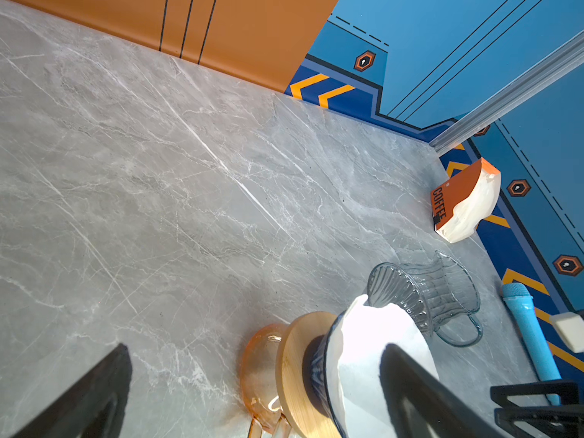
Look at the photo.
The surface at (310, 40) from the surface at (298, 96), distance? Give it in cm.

~12.4 centimetres

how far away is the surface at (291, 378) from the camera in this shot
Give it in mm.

Its depth is about 218 millimetres.

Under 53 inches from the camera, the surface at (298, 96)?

yes

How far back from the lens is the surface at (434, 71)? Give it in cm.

66.6 centimetres.

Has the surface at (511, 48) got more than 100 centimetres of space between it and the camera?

no

